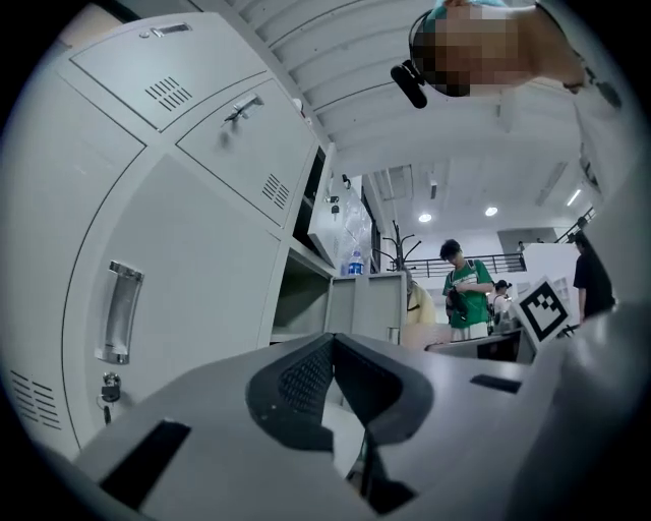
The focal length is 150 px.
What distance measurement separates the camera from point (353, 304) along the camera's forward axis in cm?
46.7

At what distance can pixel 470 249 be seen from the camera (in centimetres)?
423.2

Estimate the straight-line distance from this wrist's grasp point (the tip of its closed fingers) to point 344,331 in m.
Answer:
0.380

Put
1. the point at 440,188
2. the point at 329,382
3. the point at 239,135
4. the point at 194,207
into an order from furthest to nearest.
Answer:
1. the point at 440,188
2. the point at 239,135
3. the point at 194,207
4. the point at 329,382

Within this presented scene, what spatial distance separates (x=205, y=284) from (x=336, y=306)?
0.395m

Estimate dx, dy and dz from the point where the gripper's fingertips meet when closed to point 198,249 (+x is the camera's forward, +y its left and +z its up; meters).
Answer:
(0.067, 0.185, 0.067)

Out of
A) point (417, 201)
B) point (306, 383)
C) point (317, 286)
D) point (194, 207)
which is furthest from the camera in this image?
point (417, 201)

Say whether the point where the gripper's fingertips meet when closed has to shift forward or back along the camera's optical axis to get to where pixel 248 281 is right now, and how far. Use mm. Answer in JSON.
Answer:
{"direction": "forward", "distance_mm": 139}

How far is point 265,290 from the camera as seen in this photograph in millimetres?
282

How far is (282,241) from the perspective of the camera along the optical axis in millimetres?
334

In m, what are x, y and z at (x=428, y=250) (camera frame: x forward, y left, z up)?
(5.576, -4.134, 0.361)

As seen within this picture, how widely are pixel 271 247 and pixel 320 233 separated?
13.5 centimetres

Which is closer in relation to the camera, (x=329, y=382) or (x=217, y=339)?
(x=329, y=382)

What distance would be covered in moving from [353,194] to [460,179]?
4879mm

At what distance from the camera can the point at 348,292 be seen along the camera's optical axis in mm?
494

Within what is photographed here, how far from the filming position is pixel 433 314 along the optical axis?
76.3cm

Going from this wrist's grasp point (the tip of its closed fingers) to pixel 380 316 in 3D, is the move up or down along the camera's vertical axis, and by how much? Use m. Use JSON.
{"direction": "down", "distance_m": 0.107}

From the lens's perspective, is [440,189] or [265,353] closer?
[265,353]

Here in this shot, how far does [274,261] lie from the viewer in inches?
12.08

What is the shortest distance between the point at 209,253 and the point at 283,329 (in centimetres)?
52.2

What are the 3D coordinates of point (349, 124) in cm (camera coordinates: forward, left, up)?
(120.1, -21.9, 131.3)

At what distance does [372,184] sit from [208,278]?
4567 mm

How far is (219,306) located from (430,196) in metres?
5.534

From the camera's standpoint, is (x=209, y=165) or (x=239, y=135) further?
(x=239, y=135)

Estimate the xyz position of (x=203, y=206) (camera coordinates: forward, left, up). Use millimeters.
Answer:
(184, 180, 79)

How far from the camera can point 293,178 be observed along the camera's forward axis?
376 mm

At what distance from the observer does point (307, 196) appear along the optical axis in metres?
0.535
